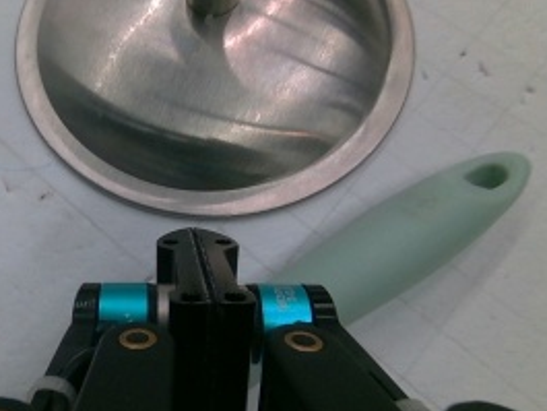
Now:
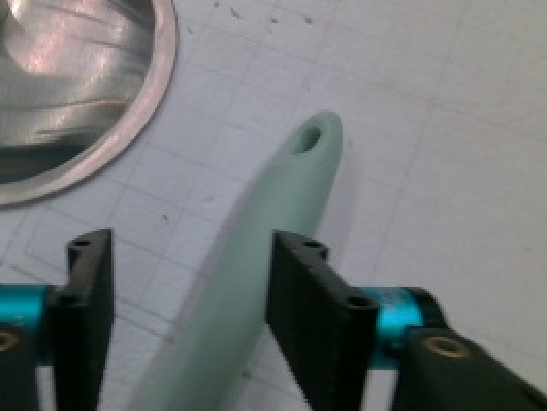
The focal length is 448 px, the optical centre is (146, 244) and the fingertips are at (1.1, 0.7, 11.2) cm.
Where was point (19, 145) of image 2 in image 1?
[189, 148]
